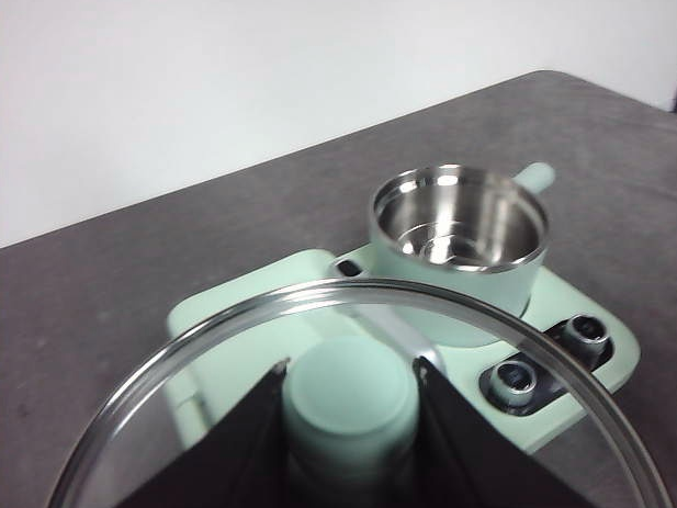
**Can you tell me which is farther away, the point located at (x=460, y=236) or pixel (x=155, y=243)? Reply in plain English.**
Measured from the camera, the farther of the point located at (x=460, y=236) and pixel (x=155, y=243) is pixel (x=155, y=243).

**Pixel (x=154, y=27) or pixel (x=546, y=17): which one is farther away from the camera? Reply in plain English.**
Between pixel (x=546, y=17) and pixel (x=154, y=27), the one that lies farther from the camera is pixel (x=546, y=17).

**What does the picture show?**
A gripper holds a clear lid by its pale green knob above a mint green cooking appliance with a small pot on it, on a dark grey surface.

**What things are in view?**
A clear lid with a metal rim, a small pot with a handle, a mint green appliance with two knobs, a dark grey surface, a white wall and the dark gripper fingers.

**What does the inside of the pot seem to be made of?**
It seems to be made of shiny metal, like stainless steel.

